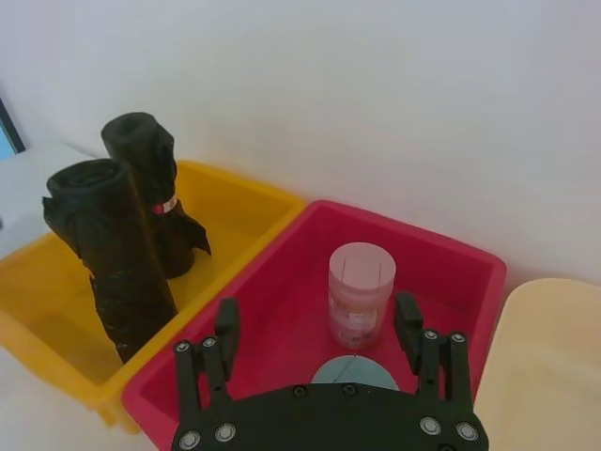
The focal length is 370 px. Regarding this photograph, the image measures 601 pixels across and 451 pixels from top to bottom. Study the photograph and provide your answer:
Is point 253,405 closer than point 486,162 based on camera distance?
Yes

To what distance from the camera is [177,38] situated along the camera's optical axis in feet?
1.21

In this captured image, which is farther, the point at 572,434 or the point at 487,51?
the point at 572,434

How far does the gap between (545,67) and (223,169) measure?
1.059 ft

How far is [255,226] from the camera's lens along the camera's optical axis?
411mm

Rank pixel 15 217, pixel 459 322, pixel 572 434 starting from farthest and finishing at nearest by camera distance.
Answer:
1. pixel 15 217
2. pixel 459 322
3. pixel 572 434

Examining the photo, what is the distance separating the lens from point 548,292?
10.78 inches

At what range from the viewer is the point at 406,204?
1.081ft

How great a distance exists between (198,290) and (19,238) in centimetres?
23.7

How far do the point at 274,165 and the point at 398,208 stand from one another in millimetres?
138

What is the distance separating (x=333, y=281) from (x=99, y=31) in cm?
39.9

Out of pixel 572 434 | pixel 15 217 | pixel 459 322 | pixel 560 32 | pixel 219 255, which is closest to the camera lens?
pixel 560 32

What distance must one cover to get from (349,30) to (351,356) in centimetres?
23.2

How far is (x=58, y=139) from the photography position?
623 millimetres

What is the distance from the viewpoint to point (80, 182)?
22.4 cm

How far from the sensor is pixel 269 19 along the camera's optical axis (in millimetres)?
305

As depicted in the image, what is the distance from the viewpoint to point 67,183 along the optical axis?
0.22 m

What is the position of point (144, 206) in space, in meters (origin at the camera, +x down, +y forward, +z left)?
(-0.017, 0.315, 0.136)

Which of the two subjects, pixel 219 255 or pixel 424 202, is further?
pixel 219 255

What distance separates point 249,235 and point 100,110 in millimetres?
293

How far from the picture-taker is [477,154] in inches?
10.79

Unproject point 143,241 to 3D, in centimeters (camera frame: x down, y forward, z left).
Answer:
(1.1, 26.0, 11.2)

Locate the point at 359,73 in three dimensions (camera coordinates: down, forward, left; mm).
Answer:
(-120, 290, -45)
